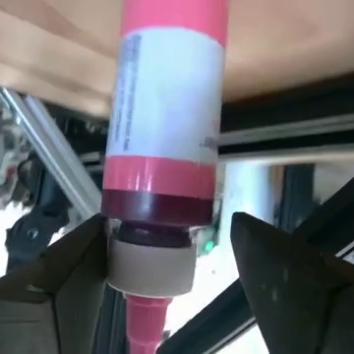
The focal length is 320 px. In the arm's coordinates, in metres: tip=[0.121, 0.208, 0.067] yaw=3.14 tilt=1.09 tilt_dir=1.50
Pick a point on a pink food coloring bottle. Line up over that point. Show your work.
Pink food coloring bottle: at (169, 108)
Going straight down, the gripper lands at: (202, 22)
Offset right in the image ≈ -0.009 m
Offset up in the image ≈ 0.032 m (measured parallel to the ground, though from here the point appears below the landing spot)
Image right, in the arm's axes = (cos(yaw), sin(yaw)) = (cos(3.14), sin(3.14)) = (-1.000, 0.002)
Image up, in the arm's axes = (-sin(yaw), cos(yaw)) = (-0.002, -1.000)
Move = offset right × image right + offset up × image up = -0.009 × (-1.000, 0.002) + 0.032 × (-0.002, -1.000) = (0.009, -0.032) m
Target = tip + move = (0.121, 0.208) + (0.009, -0.032) = (0.130, 0.176) m
Distance to move = √(0.009² + (-0.032)²) = 0.033 m
Lined up to begin with (within 0.02 m)? 0.033 ≥ 0.02, so no
